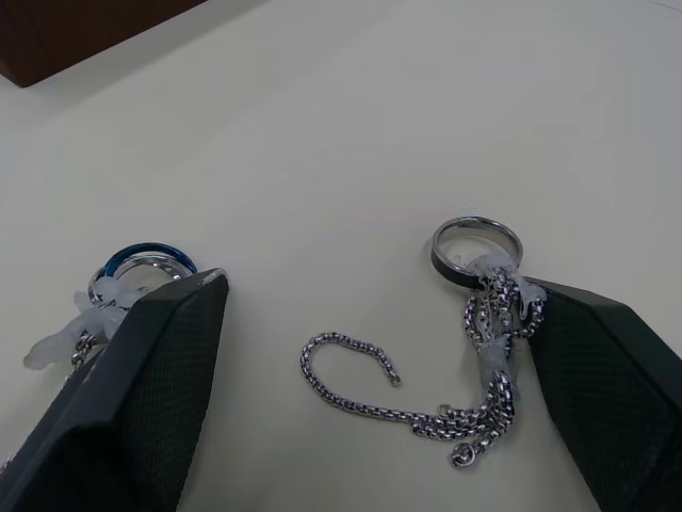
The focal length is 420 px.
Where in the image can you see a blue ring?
(144,261)

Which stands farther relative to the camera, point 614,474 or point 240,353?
point 240,353

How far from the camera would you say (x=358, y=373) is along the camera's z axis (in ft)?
0.291

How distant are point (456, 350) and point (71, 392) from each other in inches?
2.83

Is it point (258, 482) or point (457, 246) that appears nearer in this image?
point (258, 482)

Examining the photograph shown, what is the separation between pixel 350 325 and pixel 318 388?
0.016 meters

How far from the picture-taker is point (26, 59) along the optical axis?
0.452ft

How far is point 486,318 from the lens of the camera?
90 millimetres

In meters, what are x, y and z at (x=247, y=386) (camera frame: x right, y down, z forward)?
(-0.019, 0.028, 0.086)

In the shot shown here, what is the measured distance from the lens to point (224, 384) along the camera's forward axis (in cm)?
8.6

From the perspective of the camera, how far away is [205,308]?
84 millimetres

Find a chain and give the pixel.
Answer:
(498, 400)

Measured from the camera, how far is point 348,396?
8.6cm

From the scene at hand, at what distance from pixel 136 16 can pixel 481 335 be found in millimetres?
174

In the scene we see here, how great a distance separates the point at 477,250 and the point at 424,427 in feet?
0.154

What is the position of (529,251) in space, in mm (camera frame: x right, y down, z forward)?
(48, 0, 107)

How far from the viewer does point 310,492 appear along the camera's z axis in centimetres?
7.6

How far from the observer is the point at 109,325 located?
0.076 metres
